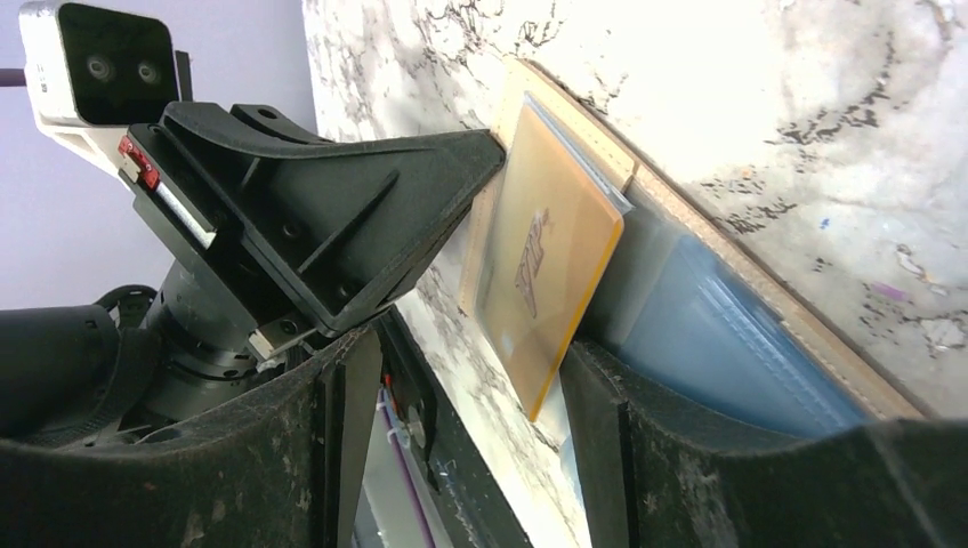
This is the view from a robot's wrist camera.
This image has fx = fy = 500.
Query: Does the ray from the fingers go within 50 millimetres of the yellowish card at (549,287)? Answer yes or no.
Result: Yes.
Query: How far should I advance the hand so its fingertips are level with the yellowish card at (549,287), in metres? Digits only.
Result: 0.008
